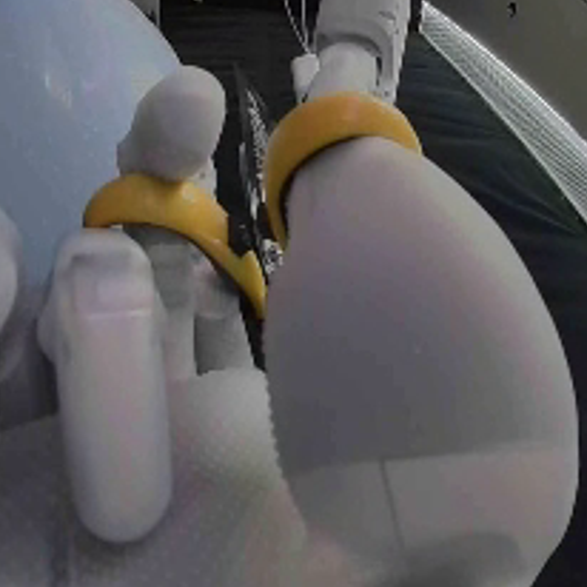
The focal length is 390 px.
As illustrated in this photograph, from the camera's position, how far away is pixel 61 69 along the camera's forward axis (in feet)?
0.494

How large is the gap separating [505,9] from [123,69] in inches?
92.52

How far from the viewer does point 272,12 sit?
2.538 metres

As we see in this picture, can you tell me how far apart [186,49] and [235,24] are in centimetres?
51.8

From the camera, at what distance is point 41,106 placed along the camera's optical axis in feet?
0.492

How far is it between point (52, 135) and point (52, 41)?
3.9cm

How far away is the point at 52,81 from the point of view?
14.9 centimetres

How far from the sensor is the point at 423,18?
98.76 inches

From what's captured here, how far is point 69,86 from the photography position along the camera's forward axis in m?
0.154

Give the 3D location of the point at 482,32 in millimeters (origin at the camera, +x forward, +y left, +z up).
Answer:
(1949, -1199, 1212)

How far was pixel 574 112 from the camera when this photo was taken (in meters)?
1.405

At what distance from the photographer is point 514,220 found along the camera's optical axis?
4.402ft

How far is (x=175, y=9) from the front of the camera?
238.4 centimetres

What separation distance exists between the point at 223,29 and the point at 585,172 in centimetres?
220.2

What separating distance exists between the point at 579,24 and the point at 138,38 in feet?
6.446

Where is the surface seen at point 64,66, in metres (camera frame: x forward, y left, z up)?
(0.151, 0.113, 0.085)

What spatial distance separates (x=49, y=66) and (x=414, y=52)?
2589mm

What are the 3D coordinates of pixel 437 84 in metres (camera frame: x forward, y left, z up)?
(1.998, -0.861, 0.940)
